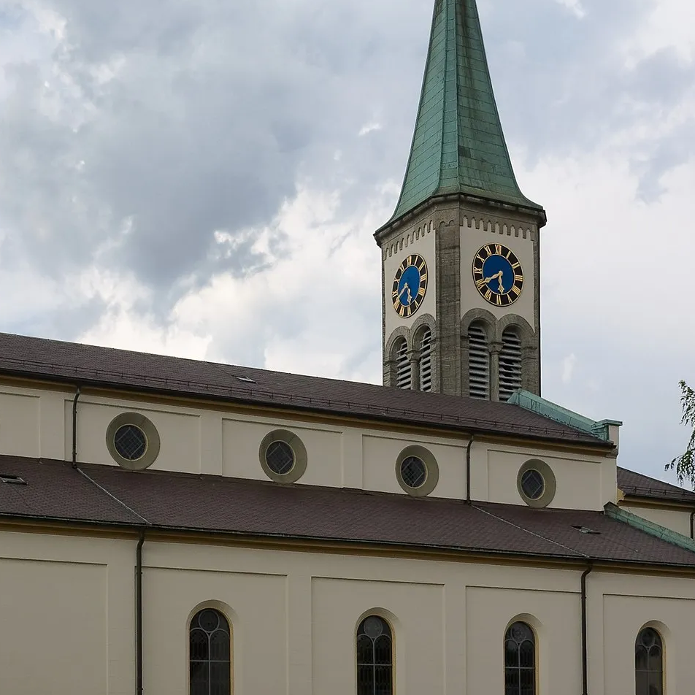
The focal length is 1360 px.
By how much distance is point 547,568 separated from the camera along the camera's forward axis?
35705 millimetres

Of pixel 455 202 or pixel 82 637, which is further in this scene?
pixel 455 202

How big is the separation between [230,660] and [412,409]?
1215cm

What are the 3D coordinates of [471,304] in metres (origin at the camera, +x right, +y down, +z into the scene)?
(4.77, -1.67, 53.58)

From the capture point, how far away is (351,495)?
36.9m

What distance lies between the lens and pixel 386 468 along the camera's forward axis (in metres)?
38.2

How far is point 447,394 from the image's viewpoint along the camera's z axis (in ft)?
162

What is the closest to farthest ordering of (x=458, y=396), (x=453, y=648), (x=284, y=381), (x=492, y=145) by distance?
1. (x=453, y=648)
2. (x=284, y=381)
3. (x=458, y=396)
4. (x=492, y=145)

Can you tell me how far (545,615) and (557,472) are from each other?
7.12m

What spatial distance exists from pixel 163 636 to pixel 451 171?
30.9 metres

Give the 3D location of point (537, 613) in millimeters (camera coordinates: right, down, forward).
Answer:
(4808, 6788, 35453)

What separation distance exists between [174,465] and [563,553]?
1034 centimetres

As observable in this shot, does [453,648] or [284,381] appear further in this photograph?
[284,381]

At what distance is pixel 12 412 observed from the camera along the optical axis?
32314 mm

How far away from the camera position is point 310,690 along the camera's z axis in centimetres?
3127

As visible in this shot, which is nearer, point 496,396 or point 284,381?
point 284,381

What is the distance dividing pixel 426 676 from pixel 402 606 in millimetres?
1759

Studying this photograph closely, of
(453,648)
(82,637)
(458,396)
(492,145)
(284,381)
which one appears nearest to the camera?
(82,637)

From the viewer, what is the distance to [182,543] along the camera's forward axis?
1180 inches

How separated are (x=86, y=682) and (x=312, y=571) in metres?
6.14

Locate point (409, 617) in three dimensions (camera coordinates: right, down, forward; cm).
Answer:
(147, 649, 3316)

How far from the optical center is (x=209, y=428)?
35.3 meters

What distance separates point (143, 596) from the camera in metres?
29.2
